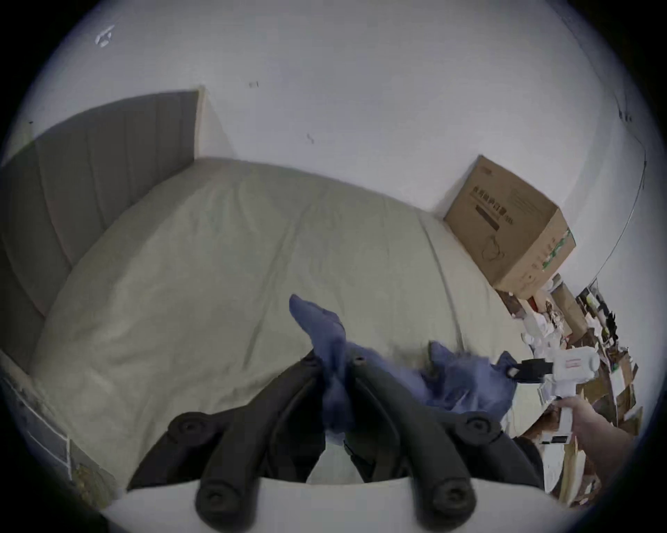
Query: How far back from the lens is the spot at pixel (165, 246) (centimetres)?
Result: 36.2 cm
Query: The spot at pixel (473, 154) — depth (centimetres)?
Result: 85.6 cm
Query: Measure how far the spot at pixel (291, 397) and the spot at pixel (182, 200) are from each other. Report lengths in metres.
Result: 0.695 m
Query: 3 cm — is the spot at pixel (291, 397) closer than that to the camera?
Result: no
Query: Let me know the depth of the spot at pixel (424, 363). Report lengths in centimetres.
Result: 35.8 cm
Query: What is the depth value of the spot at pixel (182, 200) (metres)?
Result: 0.498 m
